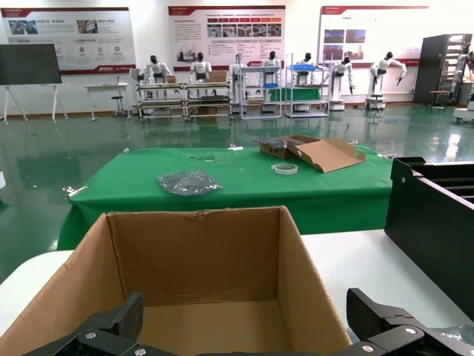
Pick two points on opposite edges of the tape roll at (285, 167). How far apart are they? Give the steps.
Physical size ≈ 9.3 cm
Edges: (272, 169), (298, 169)
Apparent size = 298 - 272 = 26 px
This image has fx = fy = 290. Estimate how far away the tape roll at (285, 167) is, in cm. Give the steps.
Distance = focal length × physical size / apparent size = 290 × 9.3 / 26 = 103.7 cm
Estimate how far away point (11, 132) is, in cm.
565.5
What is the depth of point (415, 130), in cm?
504.0
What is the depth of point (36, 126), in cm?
608.1
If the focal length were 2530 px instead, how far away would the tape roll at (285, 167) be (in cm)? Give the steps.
Distance = focal length × physical size / apparent size = 2530 × 9.3 / 26 = 905.0 cm
